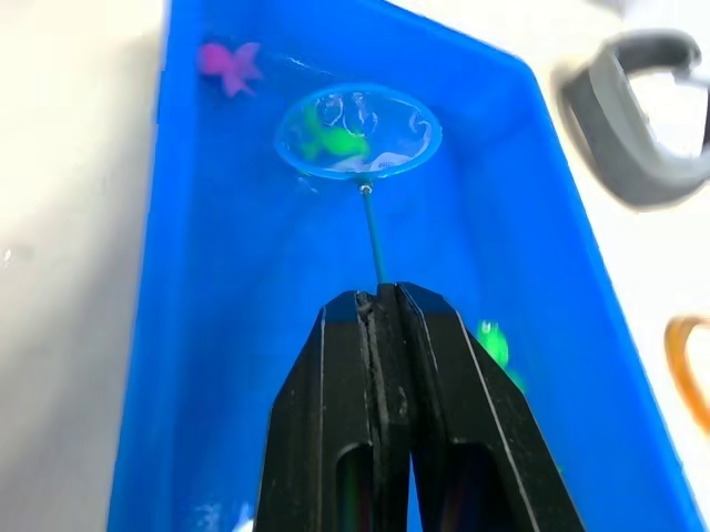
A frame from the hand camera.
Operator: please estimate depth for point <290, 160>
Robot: 20.8 cm.
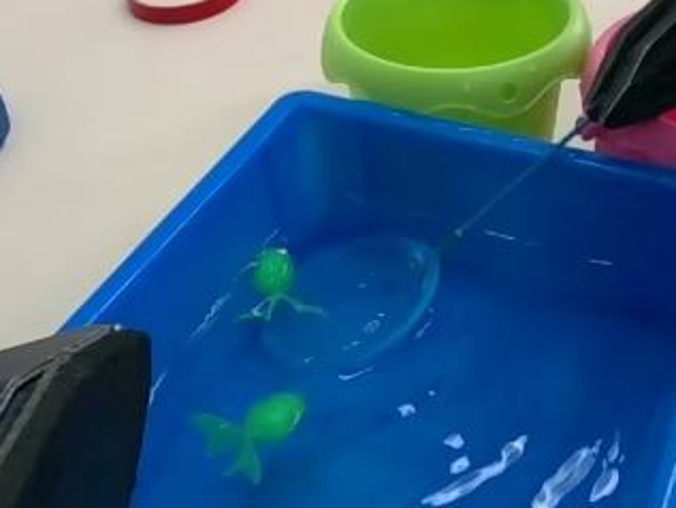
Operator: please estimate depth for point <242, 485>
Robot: 26.7 cm.
